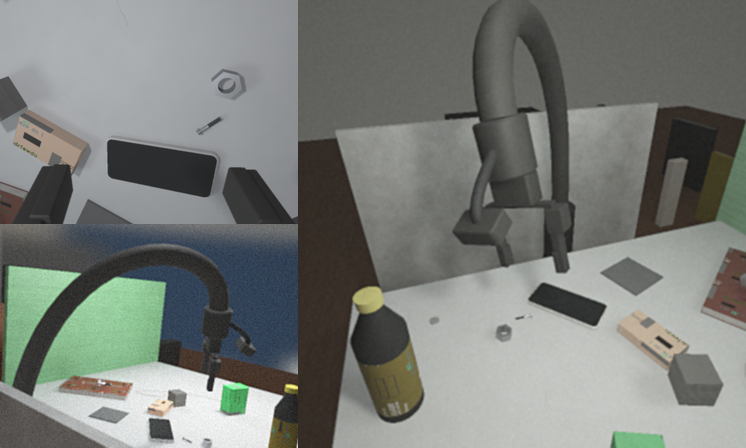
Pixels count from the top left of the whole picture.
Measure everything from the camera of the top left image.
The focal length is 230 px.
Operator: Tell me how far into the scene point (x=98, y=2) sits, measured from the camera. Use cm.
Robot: 24.1 centimetres
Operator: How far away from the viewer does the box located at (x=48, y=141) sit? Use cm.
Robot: 30.5 centimetres
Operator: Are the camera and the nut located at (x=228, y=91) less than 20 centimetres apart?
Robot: no
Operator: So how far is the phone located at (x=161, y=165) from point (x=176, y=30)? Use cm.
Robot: 16.6 centimetres
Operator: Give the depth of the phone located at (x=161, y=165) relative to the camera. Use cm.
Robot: 30.1 centimetres
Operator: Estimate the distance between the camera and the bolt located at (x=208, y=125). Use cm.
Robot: 27.0 centimetres
